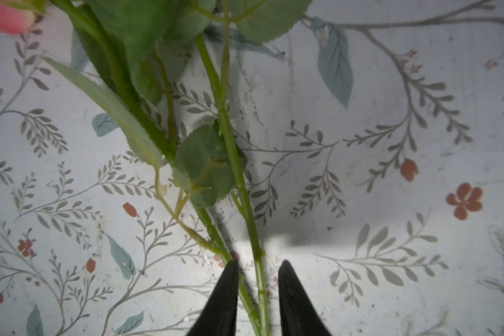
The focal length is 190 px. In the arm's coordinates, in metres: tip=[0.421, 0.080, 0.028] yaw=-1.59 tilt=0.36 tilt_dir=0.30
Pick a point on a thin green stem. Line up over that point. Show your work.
Thin green stem: at (226, 130)
Going straight down, the gripper lands at: (259, 254)
Offset right in the picture ≈ -0.015 m
Offset up in the picture ≈ 0.066 m
Picture right, in the arm's axes = (cos(yaw), sin(yaw)) = (cos(-1.59), sin(-1.59)) = (-0.019, -1.000)
Picture up, in the arm's axes = (-sin(yaw), cos(yaw)) = (1.000, -0.019)
Move = offset right × picture right + offset up × picture up = -0.015 × (-0.019, -1.000) + 0.066 × (1.000, -0.019) = (0.066, 0.014) m
New position = tip + move = (0.421, 0.080) + (0.066, 0.014) = (0.487, 0.094) m
Length of the move = √(0.066² + 0.014²) = 0.067 m
Lined up before moving (within 0.02 m)? 0.067 ≥ 0.02, so no
